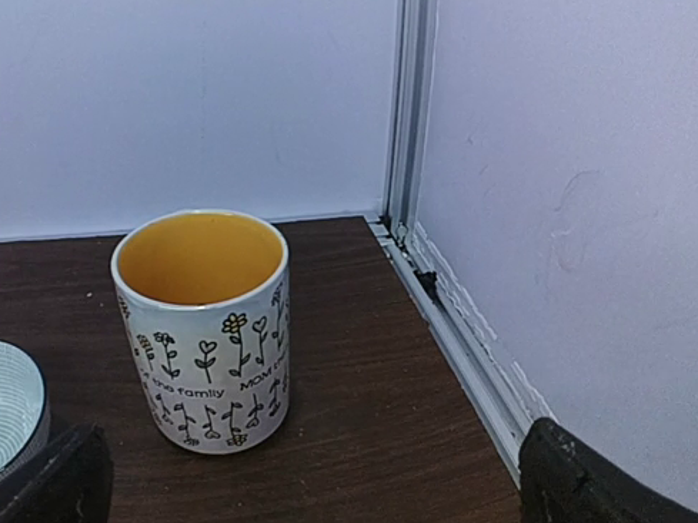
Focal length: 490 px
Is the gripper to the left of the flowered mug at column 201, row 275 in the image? No
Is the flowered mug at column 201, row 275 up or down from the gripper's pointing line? down
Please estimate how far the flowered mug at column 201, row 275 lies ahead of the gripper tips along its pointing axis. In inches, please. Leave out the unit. 6.8
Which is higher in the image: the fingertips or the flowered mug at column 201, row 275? The flowered mug at column 201, row 275
